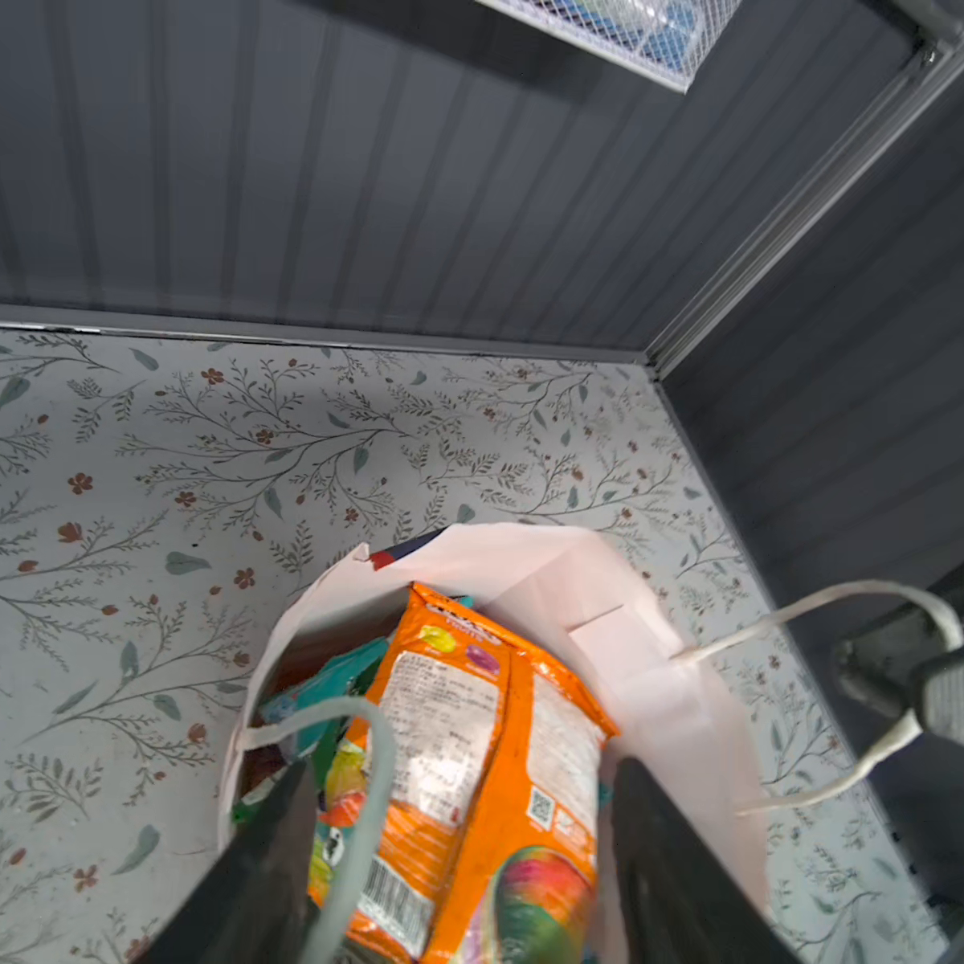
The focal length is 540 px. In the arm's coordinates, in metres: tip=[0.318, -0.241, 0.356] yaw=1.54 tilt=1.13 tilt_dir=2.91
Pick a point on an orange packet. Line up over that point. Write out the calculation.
Orange packet: pixel (518, 905)
Where the gripper would land: (255, 867)
Gap right in the image ~ 0.074 m
Gap up in the image ~ -0.018 m
Image right, in the arm's axes = (cos(yaw), sin(yaw)) = (cos(1.54), sin(1.54)) = (0.031, 1.000)
Image up, in the arm's axes = (-sin(yaw), cos(yaw)) = (-1.000, 0.031)
Move = gap right * image right + gap up * image up = 0.074 * (0.031, 1.000) + (-0.018) * (-1.000, 0.031) = (0.020, 0.073) m
New position = tip + move = (0.318, -0.241) + (0.020, 0.073) = (0.338, -0.168) m
Length of the move = sqrt(0.020**2 + 0.073**2) = 0.076 m
Lined up already (within 0.02 m)? 0.076 >= 0.02, so no
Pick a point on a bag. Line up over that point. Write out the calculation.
Bag: pixel (545, 580)
Where the gripper would land: (255, 867)
Gap right in the image ~ 0.096 m
Gap up in the image ~ 0.107 m
Image right, in the arm's axes = (cos(yaw), sin(yaw)) = (cos(1.54), sin(1.54)) = (0.031, 1.000)
Image up, in the arm's axes = (-sin(yaw), cos(yaw)) = (-1.000, 0.031)
Move = gap right * image right + gap up * image up = 0.096 * (0.031, 1.000) + 0.107 * (-1.000, 0.031) = (-0.104, 0.099) m
New position = tip + move = (0.318, -0.241) + (-0.104, 0.099) = (0.214, -0.142) m
Length of the move = sqrt((-0.104)**2 + 0.099**2) = 0.144 m
Lined up already (within 0.02 m)? 0.144 >= 0.02, so no
